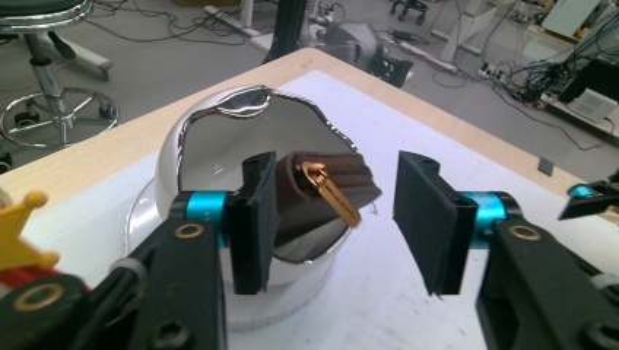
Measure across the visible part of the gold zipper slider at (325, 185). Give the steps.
Physical size: about 3.5 cm
Opposite edges: (307, 162), (357, 224)
Size in the image = sqrt((357 - 307)^2 + (224 - 162)^2) = 80 px
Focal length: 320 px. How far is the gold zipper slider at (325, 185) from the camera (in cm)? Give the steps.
Distance = focal length * physical size / size in the image = 320 * 3.5 / 80 = 14.0 cm
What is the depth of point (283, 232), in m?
0.159
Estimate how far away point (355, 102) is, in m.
0.461
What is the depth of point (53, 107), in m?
0.939
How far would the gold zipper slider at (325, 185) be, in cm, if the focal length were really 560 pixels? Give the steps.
Distance = focal length * physical size / size in the image = 560 * 3.5 / 80 = 24.5 cm
